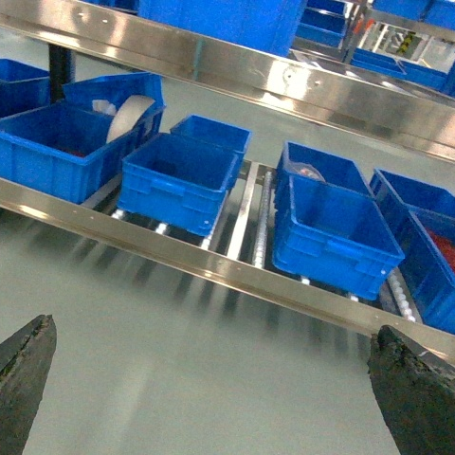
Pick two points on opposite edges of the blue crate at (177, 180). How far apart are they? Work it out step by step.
Physical size: about 32.3 cm
Edges: (123, 162), (224, 196)
Apparent size = sqrt((224 - 123)^2 + (196 - 162)^2) = 107 px
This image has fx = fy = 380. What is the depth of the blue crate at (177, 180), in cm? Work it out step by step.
Distance = focal length * physical size / apparent size = 380 * 32.3 / 107 = 114.7 cm
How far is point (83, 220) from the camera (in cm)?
117.5
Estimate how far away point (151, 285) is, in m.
1.48
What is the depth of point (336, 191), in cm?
135.6
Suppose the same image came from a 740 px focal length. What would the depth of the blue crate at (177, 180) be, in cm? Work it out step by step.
Distance = focal length * physical size / apparent size = 740 * 32.3 / 107 = 223.4 cm
